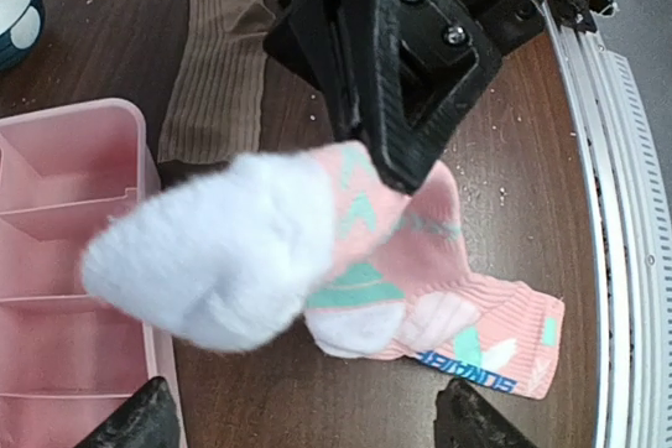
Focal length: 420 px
Query: If this photo were rotated 90 degrees counterclockwise, would the tan-brown sock at (213, 119) be below or above the pink sock at (370, 319)?
[A] above
[B] below
Result: [B] below
Query: To stop the pink sock at (370, 319) from being pushed sideways into the tan-brown sock at (213, 119), which side of the pink sock at (370, 319) should a stopper go on, left or right, as the camera sees it?
[A] left
[B] right
Result: [A] left
Query: In image coordinates where y increases downward, which object has the smaller y value: the tan-brown sock at (213, 119) or the pink sock at (370, 319)?
[A] the pink sock
[B] the tan-brown sock
Result: [B] the tan-brown sock
